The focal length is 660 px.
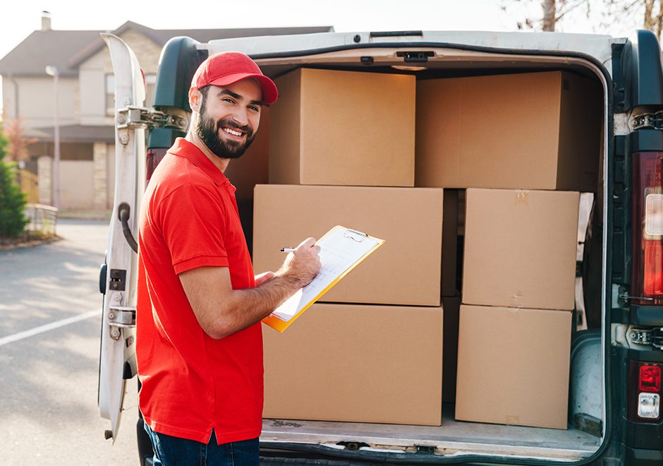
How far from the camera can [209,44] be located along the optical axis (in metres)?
2.64

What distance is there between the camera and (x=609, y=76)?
238 centimetres

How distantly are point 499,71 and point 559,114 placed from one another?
1.26 ft

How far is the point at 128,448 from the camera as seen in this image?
4.09 m

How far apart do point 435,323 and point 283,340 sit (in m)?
0.64

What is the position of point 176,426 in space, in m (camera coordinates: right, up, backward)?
(-0.41, -0.51, -1.74)

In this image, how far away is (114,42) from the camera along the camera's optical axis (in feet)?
8.72

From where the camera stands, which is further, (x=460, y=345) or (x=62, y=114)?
(x=62, y=114)

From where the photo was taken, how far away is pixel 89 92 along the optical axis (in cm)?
2956

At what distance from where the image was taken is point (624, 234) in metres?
2.35

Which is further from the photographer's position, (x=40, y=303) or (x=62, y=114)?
(x=62, y=114)

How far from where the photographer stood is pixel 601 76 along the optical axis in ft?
7.88

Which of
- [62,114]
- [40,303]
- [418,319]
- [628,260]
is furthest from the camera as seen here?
[62,114]

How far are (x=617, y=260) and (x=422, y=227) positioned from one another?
765mm

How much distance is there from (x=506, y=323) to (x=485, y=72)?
1.17m

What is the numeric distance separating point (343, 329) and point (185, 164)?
4.05ft

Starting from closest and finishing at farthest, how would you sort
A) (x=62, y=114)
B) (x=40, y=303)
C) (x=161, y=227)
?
(x=161, y=227) → (x=40, y=303) → (x=62, y=114)

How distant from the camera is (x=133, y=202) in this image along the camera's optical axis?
2668 mm

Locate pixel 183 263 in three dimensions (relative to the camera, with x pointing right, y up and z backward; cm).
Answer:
(-37, -7, -165)

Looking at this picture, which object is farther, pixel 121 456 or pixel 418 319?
pixel 121 456

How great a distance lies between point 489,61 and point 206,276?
1.64m

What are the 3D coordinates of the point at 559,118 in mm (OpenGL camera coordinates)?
(998, 501, -2904)

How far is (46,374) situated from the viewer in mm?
5449
